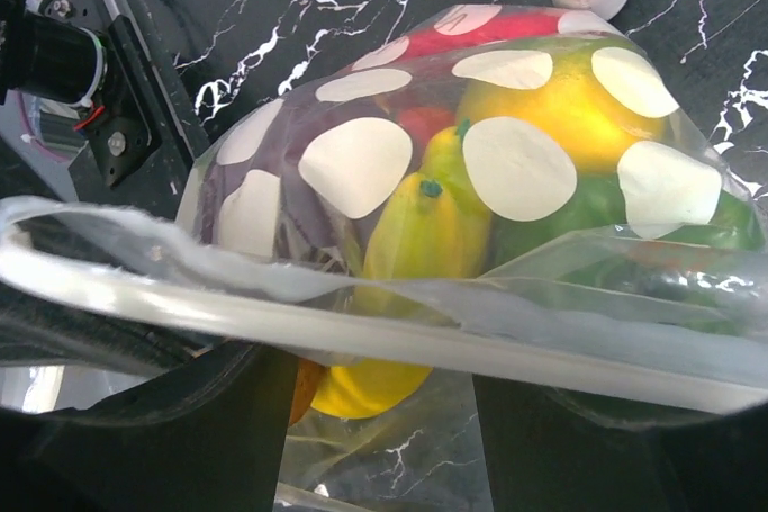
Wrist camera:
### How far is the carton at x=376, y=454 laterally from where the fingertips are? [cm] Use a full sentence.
The camera can't see the carton from here.

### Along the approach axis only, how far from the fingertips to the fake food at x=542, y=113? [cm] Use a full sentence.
The gripper's remaining advance to be level with the fake food at x=542, y=113 is 2.5 centimeters.

